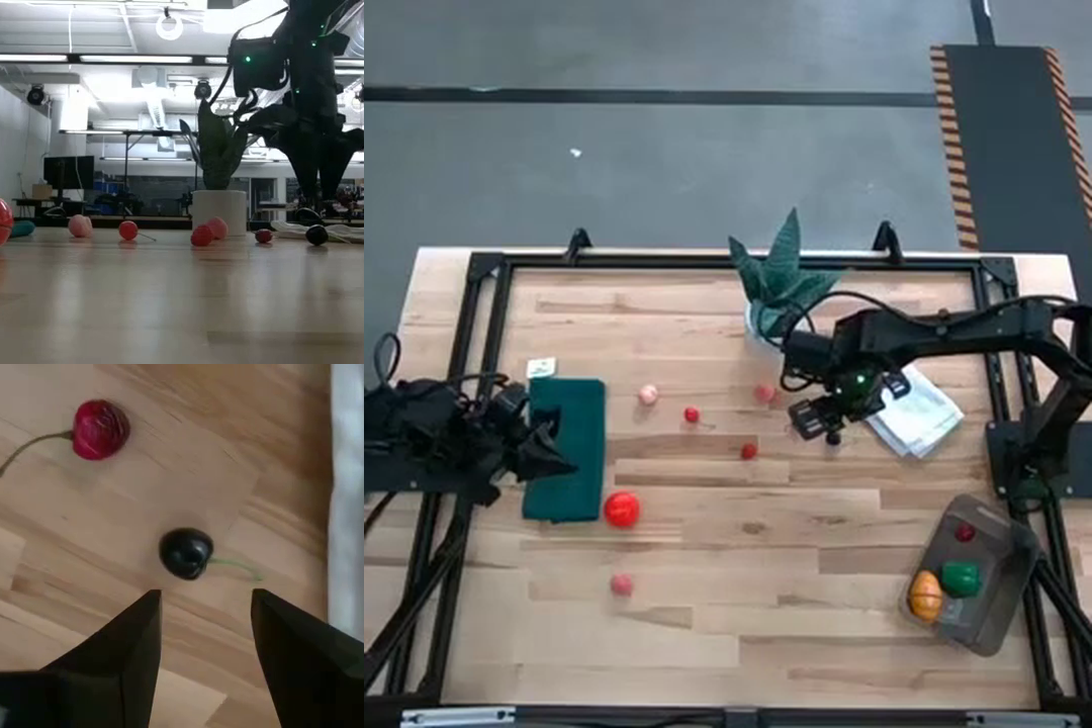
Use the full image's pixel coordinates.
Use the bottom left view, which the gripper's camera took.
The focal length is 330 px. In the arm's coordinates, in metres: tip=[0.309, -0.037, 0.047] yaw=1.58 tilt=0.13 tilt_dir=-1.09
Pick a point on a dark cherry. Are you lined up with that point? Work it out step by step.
Dark cherry: pixel (186, 553)
Going straight down, the gripper lands at: (215, 549)
Offset right in the picture ~ -0.012 m
Offset up in the picture ~ -0.001 m
Picture right, in the arm's axes = (cos(yaw), sin(yaw)) = (cos(1.58), sin(1.58)) = (-0.009, 1.000)
Picture up, in the arm's axes = (-sin(yaw), cos(yaw)) = (-1.000, -0.009)
Move = offset right * picture right + offset up * picture up = -0.012 * (-0.009, 1.000) + (-0.001) * (-1.000, -0.009) = (0.001, -0.012) m
New position = tip + move = (0.309, -0.037) + (0.001, -0.012) = (0.310, -0.049) m
Distance to move = sqrt(0.001**2 + (-0.012)**2) = 0.012 m
Lined up (within 0.02 m)? 0.012 < 0.02, so yes
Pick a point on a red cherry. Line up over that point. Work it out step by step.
Red cherry: pixel (99, 428)
Going straight down, the gripper lands at: (215, 549)
Offset right in the picture ~ -0.047 m
Offset up in the picture ~ 0.051 m
Picture right, in the arm's axes = (cos(yaw), sin(yaw)) = (cos(1.58), sin(1.58)) = (-0.009, 1.000)
Picture up, in the arm's axes = (-sin(yaw), cos(yaw)) = (-1.000, -0.009)
Move = offset right * picture right + offset up * picture up = -0.047 * (-0.009, 1.000) + 0.051 * (-1.000, -0.009) = (-0.051, -0.047) m
New position = tip + move = (0.309, -0.037) + (-0.051, -0.047) = (0.258, -0.084) m
Distance to move = sqrt((-0.051)**2 + (-0.047)**2) = 0.069 m
Lined up before the move (within 0.02 m)? 0.069 >= 0.02, so no
